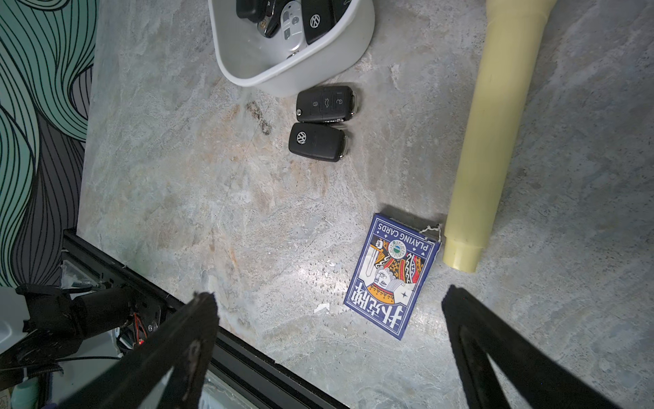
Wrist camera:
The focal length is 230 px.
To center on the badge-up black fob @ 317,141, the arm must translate left.
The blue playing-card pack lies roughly five inches from the fingertips.
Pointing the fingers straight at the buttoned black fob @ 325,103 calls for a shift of zero inches to the left and three inches up.
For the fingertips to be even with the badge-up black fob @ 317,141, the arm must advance seven inches.
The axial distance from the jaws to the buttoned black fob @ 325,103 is eight inches.
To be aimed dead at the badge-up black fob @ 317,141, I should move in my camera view up.
